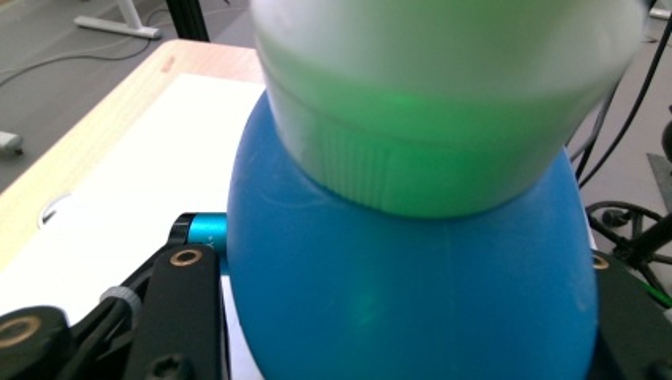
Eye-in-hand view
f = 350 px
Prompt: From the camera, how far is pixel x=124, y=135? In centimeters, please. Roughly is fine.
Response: about 39 centimeters

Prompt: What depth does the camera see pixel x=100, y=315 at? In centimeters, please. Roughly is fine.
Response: about 7 centimeters

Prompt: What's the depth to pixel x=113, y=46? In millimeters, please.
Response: about 1799 millimeters

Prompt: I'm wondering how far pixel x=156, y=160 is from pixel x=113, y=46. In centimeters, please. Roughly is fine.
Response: about 188 centimeters

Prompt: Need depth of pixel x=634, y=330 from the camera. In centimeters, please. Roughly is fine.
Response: about 6 centimeters

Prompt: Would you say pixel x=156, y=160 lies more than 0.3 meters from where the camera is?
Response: yes

